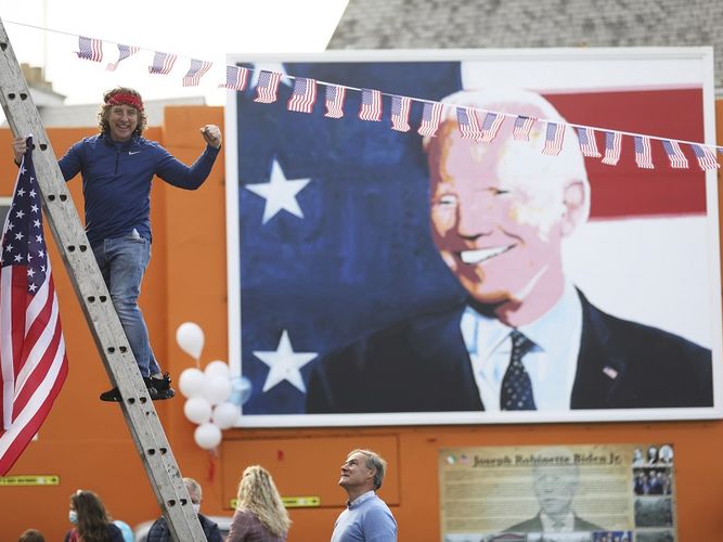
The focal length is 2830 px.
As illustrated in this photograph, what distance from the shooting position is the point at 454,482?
108 ft

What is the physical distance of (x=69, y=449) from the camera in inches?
1300

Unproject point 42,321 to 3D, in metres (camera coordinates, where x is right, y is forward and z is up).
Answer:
(-1.37, 12.13, -0.22)

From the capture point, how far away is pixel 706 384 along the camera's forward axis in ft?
108

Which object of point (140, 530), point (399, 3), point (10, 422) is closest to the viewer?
point (10, 422)

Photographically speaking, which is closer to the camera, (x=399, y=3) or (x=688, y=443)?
(x=688, y=443)

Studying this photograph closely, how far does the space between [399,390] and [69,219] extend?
21182mm

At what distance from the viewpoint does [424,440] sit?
32845mm

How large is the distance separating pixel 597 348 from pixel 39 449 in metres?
6.60

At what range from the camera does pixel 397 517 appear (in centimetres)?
3266

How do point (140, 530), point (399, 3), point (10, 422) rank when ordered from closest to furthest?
point (10, 422), point (140, 530), point (399, 3)

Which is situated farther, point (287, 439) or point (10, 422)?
point (287, 439)

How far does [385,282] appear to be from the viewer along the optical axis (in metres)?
33.0

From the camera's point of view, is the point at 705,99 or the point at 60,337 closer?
the point at 60,337

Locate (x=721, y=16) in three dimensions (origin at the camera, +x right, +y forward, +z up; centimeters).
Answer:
(666, 5236, 471)

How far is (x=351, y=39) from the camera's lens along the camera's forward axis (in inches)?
2095

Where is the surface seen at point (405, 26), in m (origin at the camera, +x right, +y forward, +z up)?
(0.84, 53.44, 4.62)

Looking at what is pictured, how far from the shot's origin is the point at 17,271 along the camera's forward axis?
12052 mm

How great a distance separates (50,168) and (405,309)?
21.2 meters

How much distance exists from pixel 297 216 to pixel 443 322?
2.11 m

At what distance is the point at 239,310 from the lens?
3272 centimetres

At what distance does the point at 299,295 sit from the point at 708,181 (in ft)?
16.3

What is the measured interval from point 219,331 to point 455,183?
10.6 ft
